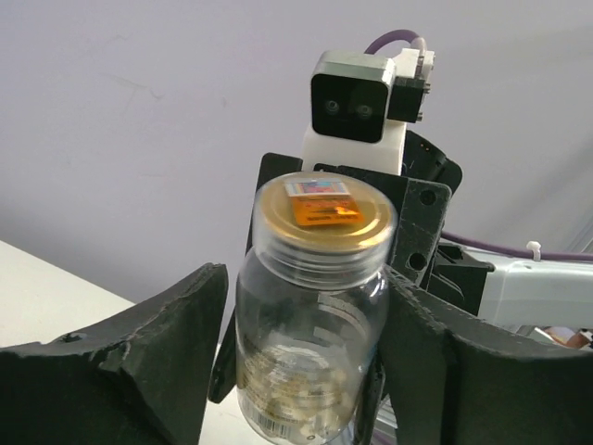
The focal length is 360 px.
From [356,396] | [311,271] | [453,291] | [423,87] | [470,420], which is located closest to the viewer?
[470,420]

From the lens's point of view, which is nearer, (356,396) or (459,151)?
(356,396)

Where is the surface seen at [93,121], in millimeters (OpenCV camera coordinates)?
(-298, -153, 527)

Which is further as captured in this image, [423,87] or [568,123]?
[568,123]

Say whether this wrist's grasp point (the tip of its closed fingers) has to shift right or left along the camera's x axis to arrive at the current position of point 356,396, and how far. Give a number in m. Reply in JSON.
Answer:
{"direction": "right", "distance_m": 0.020}

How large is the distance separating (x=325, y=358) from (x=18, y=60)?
61.5 cm

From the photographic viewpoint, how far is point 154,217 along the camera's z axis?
1.883ft

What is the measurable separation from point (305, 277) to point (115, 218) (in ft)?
1.81

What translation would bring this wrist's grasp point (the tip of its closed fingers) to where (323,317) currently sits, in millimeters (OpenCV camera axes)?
(8, 8, -46)

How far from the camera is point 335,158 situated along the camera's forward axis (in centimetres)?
21.5

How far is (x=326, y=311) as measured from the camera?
0.10 meters

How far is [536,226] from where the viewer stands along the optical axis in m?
0.63

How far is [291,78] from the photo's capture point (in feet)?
1.75

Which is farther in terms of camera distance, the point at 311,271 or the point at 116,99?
the point at 116,99

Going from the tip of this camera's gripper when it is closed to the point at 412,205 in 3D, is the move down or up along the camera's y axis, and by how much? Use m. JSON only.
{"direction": "up", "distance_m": 0.028}

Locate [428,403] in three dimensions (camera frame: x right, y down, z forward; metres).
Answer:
(0.030, 0.040, 0.082)

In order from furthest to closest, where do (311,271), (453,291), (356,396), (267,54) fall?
1. (267,54)
2. (453,291)
3. (356,396)
4. (311,271)

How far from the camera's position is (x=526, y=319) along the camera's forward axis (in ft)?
0.98

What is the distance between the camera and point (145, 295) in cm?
60.5

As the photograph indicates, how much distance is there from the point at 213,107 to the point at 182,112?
0.05m

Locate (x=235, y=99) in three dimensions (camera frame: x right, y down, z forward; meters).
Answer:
(-0.090, -0.187, 0.537)

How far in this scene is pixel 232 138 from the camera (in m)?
0.55

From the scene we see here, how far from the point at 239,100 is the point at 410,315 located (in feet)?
1.65

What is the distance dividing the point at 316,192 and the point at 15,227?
627mm

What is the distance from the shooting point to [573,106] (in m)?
0.57

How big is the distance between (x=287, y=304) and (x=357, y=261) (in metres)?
0.02

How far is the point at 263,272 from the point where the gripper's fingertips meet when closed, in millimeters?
47
